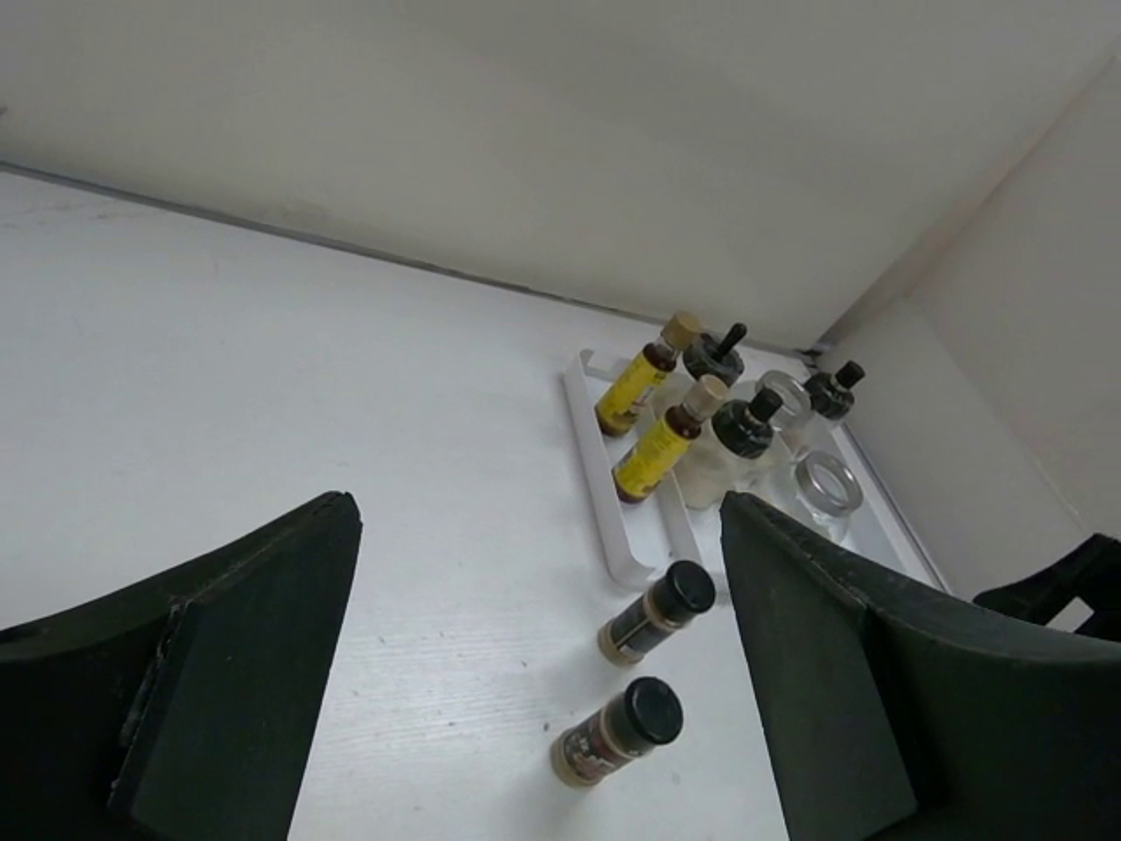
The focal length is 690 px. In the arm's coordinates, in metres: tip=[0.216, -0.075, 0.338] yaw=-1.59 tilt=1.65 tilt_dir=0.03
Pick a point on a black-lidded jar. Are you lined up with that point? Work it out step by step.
Black-lidded jar: pixel (640, 719)
Going straight down, the gripper lands: below the picture
Gap right in the picture ~ 0.171 m
Gap up in the picture ~ 0.065 m
Picture right, in the arm's axes = (cos(yaw), sin(yaw)) = (cos(-1.59), sin(-1.59)) = (-0.019, -1.000)
Picture up, in the arm's axes = (-sin(yaw), cos(yaw)) = (1.000, -0.019)
Move = gap right * picture right + gap up * picture up = 0.171 * (-0.019, -1.000) + 0.065 * (1.000, -0.019) = (0.062, -0.172) m
New position = tip + move = (0.216, -0.075) + (0.062, -0.172) = (0.278, -0.247) m
Length of the move = sqrt(0.062**2 + (-0.172)**2) = 0.183 m
Lined up (within 0.02 m)? 0.183 >= 0.02, so no
